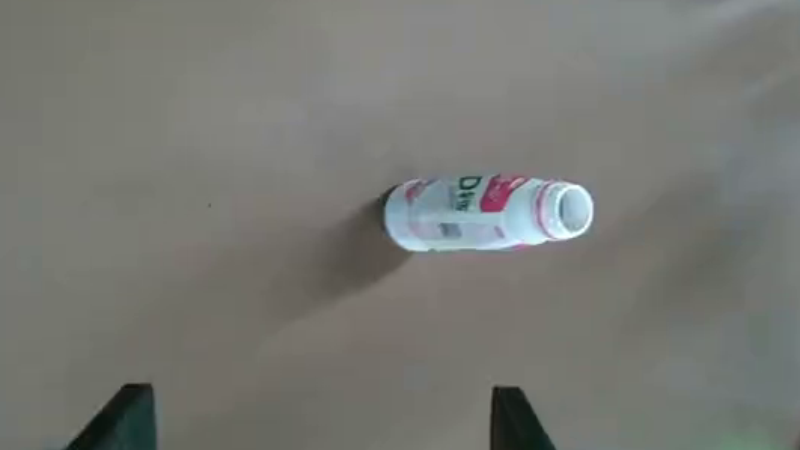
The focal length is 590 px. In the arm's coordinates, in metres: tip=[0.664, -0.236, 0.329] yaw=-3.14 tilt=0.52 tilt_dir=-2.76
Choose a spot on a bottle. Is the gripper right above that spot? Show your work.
Bottle: pixel (473, 211)
Spot straight below the gripper: (154, 292)
Gap right in the picture ≈ 0.208 m
Gap up in the picture ≈ 0.063 m
Picture right, in the arm's axes = (cos(yaw), sin(yaw)) = (cos(-3.14), sin(-3.14)) = (-1.000, -0.002)
Picture up, in the arm's axes = (-sin(yaw), cos(yaw)) = (0.002, -1.000)
Move = gap right * picture right + gap up * picture up = 0.208 * (-1.000, -0.002) + 0.063 * (0.002, -1.000) = (-0.208, -0.063) m
Goal = tip + move = (0.664, -0.236) + (-0.208, -0.063) = (0.456, -0.299) m
Distance to move = sqrt((-0.208)^2 + (-0.063)^2) = 0.217 m
Lined up (within 0.02 m)? 0.217 >= 0.02, so no
